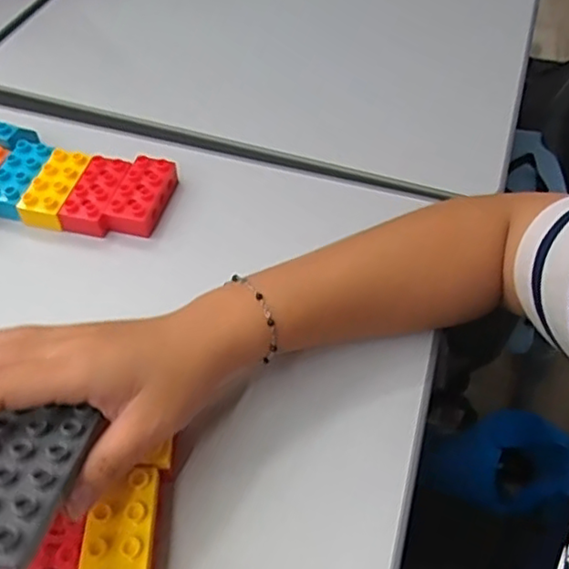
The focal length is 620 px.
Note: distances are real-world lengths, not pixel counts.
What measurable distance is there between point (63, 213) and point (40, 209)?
1.7 centimetres

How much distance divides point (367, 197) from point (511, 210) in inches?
5.21

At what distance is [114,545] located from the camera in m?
0.30

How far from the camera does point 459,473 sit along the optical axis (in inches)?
27.25

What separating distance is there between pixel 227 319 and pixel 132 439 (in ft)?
0.25

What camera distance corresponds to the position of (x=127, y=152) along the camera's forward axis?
51.6cm

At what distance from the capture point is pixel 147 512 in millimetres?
309

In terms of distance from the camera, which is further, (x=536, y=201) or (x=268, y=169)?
(x=268, y=169)

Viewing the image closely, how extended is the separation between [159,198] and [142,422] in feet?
0.68

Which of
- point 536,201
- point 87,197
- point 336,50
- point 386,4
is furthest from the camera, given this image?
point 336,50

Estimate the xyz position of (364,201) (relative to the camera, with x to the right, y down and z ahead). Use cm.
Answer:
(6.2, -6.5, 48.3)

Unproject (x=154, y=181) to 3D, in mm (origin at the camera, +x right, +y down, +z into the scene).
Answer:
(-97, -77, 460)

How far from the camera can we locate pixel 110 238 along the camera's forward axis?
0.45 m

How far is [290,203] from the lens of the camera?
49.0 cm

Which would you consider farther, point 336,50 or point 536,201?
point 336,50

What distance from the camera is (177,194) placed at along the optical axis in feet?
1.60

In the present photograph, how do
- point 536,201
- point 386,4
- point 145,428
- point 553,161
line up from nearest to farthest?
point 145,428 < point 536,201 < point 553,161 < point 386,4

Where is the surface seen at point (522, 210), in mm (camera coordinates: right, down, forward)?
(142, -45, 371)

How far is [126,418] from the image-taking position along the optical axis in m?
0.29

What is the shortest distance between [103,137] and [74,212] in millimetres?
109

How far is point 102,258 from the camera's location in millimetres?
446

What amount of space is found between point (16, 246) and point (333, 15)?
1.26 metres

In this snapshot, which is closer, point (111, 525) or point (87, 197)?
point (111, 525)
